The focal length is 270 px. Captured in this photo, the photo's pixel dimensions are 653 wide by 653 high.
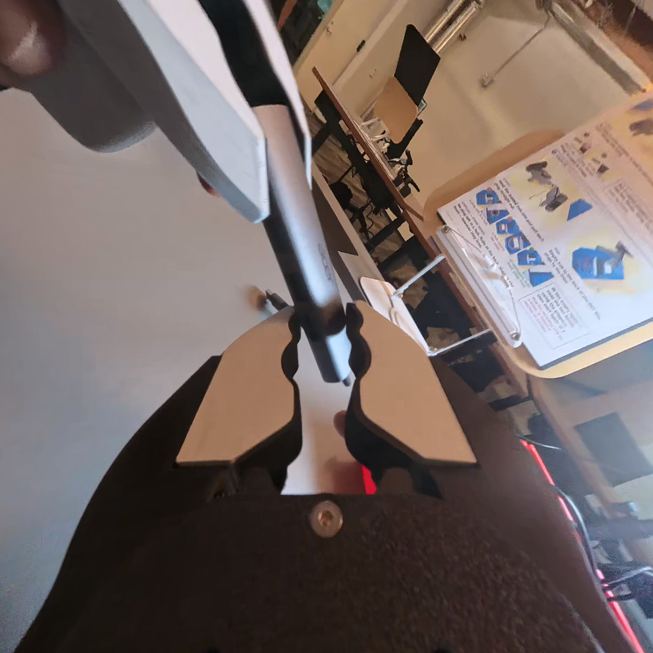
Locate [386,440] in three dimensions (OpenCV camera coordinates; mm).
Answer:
(15, 28, 67)

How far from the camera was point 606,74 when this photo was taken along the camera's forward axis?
314.6 cm

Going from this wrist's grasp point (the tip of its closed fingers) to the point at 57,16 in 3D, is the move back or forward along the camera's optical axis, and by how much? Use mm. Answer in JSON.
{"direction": "back", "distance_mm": 81}

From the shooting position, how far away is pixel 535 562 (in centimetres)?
4.7

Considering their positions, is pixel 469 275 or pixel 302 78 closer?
pixel 469 275

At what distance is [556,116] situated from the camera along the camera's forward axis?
340.8 centimetres

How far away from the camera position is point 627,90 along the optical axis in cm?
308.5

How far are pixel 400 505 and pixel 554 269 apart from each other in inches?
18.94

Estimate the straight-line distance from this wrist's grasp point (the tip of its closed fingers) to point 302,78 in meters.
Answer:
6.314

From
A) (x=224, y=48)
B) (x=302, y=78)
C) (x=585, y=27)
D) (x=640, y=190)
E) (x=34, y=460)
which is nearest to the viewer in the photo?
(x=224, y=48)

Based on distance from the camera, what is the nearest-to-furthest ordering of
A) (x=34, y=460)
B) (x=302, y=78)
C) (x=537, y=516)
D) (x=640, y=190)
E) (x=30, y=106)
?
(x=537, y=516) < (x=34, y=460) < (x=30, y=106) < (x=640, y=190) < (x=302, y=78)

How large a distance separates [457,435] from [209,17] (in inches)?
5.87

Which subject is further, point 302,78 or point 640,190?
point 302,78

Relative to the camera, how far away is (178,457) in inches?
2.50

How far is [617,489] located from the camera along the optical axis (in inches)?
110.53

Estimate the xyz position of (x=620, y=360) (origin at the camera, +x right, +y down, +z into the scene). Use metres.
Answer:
(2.324, 0.265, 2.168)

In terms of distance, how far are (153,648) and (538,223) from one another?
539mm

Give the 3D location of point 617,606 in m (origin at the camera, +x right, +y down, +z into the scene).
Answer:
(0.320, 0.308, 0.302)

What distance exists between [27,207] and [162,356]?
0.123 meters

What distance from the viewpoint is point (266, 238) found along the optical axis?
0.355 meters

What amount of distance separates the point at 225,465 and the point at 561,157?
58.4cm

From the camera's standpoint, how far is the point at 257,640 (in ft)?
0.122

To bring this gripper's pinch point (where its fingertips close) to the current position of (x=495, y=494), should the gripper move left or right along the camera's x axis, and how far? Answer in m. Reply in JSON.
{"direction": "right", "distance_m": 0.035}

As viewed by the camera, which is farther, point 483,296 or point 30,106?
point 483,296

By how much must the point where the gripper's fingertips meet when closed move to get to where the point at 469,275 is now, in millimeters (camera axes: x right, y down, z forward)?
(215, -67, 267)

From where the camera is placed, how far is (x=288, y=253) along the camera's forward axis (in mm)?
100

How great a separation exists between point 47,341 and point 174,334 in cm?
6.6
